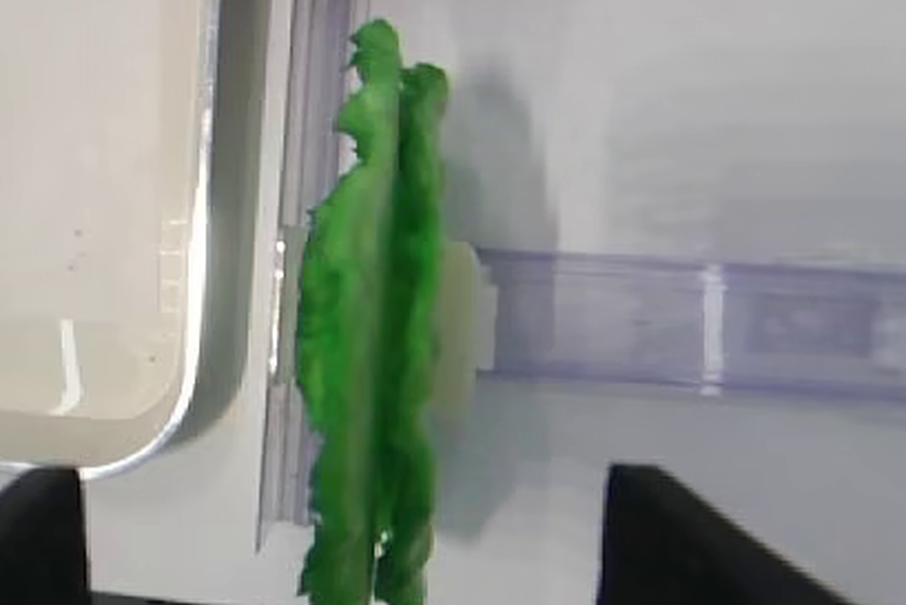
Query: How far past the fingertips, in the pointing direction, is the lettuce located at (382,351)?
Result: about 2.4 in
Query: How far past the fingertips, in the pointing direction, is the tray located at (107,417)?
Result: about 6.4 in
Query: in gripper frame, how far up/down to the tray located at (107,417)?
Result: 2.7 in down
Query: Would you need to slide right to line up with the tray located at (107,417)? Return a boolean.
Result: false
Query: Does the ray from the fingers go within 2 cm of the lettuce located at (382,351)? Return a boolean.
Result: true
